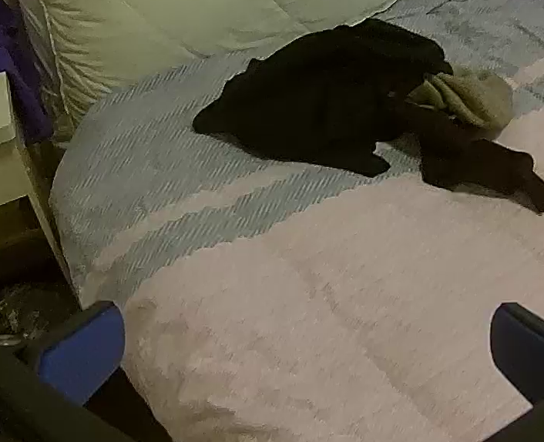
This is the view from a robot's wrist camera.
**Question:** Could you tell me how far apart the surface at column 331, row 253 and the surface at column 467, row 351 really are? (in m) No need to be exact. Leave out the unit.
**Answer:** 0.20

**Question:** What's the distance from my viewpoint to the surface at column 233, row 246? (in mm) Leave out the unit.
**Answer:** 697

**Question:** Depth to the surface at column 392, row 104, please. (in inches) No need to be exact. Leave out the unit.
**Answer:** 31

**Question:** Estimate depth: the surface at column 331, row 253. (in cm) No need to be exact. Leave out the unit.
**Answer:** 69

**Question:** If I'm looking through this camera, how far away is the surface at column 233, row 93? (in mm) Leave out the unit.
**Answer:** 816

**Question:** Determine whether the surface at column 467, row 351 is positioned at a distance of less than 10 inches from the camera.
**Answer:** no

